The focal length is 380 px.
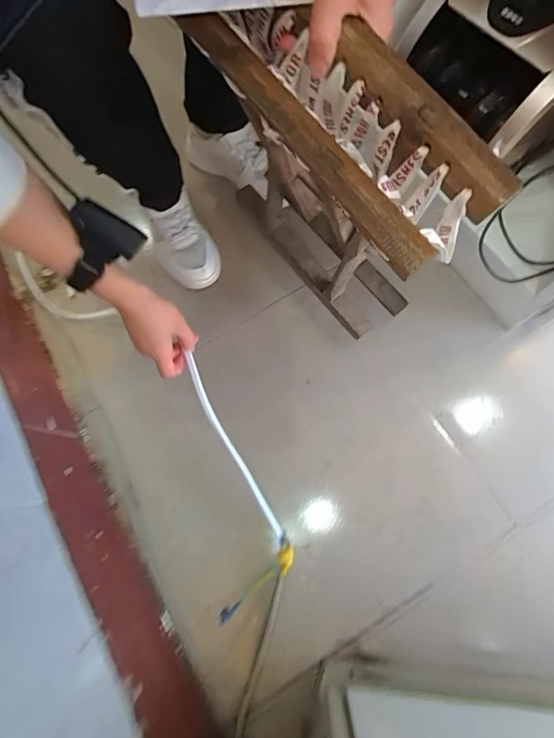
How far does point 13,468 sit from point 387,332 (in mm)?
541

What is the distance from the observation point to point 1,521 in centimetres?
36.7

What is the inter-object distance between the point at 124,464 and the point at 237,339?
0.898 feet

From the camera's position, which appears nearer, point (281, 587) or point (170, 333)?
point (170, 333)

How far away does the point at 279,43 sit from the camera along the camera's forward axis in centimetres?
29.5

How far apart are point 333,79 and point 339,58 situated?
0.01 meters

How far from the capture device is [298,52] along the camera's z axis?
0.29 m

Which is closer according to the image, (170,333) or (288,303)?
(170,333)

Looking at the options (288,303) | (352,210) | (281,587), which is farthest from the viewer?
(288,303)

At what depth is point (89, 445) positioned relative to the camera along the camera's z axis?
604 millimetres

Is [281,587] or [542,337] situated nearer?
[281,587]

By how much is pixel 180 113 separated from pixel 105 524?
0.69 metres

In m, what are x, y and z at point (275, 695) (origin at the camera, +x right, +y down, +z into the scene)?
(-0.002, 0.435, 0.503)

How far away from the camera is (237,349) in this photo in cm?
65.9

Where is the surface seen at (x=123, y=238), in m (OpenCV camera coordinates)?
(-0.159, -0.134, 0.390)

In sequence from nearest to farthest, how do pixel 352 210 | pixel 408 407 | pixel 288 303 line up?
pixel 352 210 → pixel 408 407 → pixel 288 303

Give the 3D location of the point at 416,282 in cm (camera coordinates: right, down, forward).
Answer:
(22.7, -14.0, 61.4)

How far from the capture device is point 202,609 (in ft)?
1.72

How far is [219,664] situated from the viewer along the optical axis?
0.51 m

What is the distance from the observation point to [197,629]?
0.52m

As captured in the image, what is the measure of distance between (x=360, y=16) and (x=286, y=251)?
0.32m

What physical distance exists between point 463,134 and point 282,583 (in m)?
0.55

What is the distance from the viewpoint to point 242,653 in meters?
0.50
